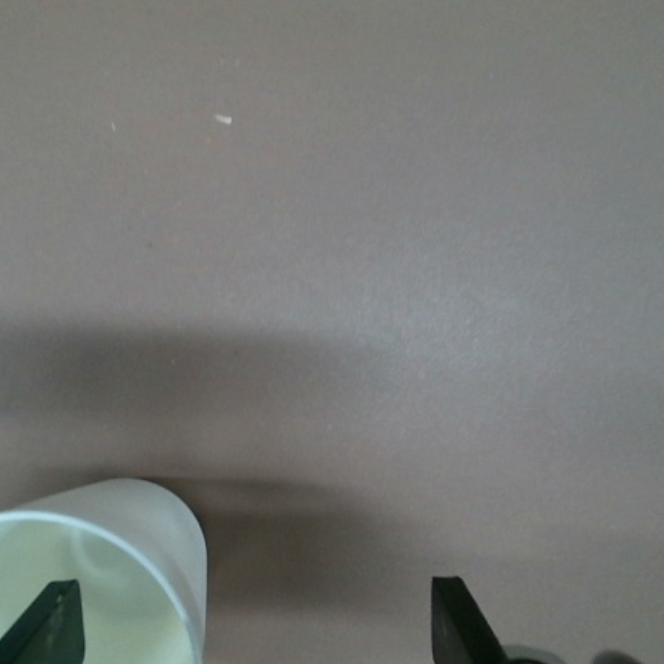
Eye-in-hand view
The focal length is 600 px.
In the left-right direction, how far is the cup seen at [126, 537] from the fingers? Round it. 3 cm left
